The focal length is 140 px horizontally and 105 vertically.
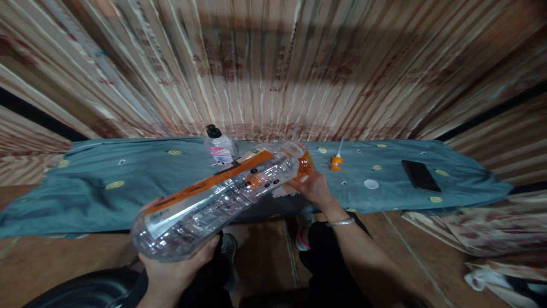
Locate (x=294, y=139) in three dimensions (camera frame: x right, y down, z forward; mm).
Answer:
(217, -199, 1149)

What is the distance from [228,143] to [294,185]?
24.4 centimetres

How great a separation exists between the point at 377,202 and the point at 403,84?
0.989m

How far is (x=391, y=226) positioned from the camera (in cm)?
79.6

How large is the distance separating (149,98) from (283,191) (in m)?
0.979

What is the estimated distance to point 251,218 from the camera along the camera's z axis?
35.7 cm

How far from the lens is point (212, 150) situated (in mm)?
363

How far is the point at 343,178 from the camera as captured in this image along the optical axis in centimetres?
46.8

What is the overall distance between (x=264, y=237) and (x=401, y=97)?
1387 mm

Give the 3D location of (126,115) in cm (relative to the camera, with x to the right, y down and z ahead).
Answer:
(-87.4, -34.0, 84.1)

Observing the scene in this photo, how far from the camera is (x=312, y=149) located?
1.816 feet

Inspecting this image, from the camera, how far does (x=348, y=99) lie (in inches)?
34.02

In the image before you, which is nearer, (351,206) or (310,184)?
(310,184)

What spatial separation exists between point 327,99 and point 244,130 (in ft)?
2.071

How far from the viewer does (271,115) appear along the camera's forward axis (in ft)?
3.116

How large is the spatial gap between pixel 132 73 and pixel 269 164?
965 millimetres

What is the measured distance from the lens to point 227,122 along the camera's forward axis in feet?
3.133

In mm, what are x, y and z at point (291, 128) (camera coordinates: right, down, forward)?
(179, -303, 1077)

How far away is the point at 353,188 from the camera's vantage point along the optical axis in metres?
0.445
